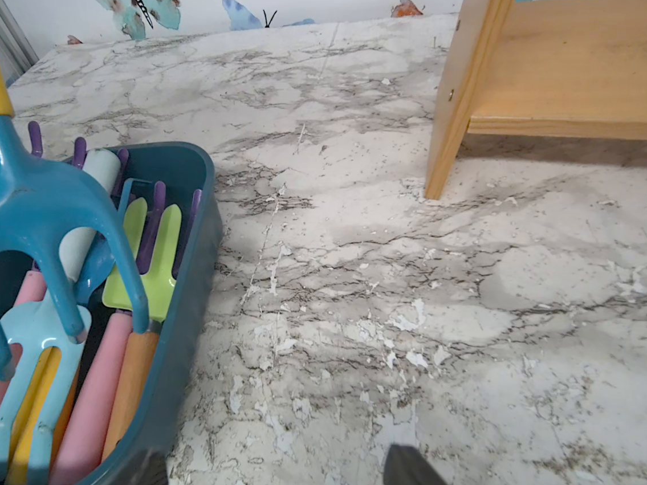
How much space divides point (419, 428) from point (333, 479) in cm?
5.5

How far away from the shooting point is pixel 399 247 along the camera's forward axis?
0.301m

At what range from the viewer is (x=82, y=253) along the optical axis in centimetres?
25.4

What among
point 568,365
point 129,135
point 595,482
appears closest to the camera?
point 595,482

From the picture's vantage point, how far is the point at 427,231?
309 mm

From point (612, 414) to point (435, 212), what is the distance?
156 mm

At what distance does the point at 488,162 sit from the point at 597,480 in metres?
0.222

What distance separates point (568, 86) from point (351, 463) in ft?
0.840

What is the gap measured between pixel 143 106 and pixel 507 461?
491 mm

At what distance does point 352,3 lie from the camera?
0.536 meters

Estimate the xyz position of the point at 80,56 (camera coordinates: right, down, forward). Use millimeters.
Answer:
(-400, -287, 584)

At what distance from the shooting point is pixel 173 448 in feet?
0.722

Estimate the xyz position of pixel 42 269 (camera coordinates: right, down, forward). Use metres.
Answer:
(-0.141, 0.012, 0.172)

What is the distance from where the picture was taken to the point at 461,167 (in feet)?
1.140

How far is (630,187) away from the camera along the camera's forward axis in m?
0.320

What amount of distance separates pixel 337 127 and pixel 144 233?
0.715 feet

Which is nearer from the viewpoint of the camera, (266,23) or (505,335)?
(505,335)

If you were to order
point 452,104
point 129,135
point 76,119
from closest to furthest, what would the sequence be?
1. point 452,104
2. point 129,135
3. point 76,119

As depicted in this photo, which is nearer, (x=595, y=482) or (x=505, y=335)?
(x=595, y=482)

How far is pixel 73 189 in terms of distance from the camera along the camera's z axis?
0.541ft

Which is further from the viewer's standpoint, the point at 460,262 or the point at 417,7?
the point at 417,7

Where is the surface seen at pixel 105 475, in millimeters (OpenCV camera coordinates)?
(-101, 101, 161)

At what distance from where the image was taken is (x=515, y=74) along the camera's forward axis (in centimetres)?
28.9
